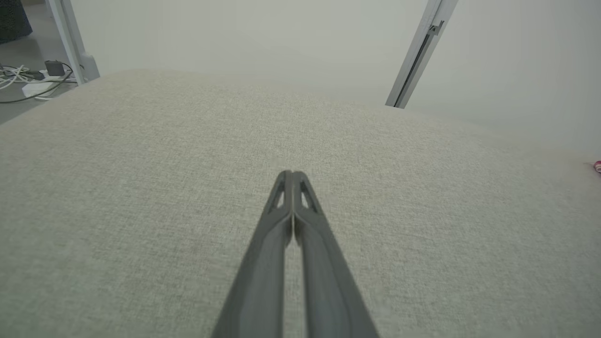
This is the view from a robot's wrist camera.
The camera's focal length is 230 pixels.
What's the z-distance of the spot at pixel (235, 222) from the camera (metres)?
Close to 0.172 m.
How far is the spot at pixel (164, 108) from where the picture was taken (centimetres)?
It's about 28.8 cm away.
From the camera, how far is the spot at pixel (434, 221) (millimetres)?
202 mm.
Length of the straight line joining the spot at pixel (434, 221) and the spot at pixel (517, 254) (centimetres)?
They're about 7.3 cm apart.
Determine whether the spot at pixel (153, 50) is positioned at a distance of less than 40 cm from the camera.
nope
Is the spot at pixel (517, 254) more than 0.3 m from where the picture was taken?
nope
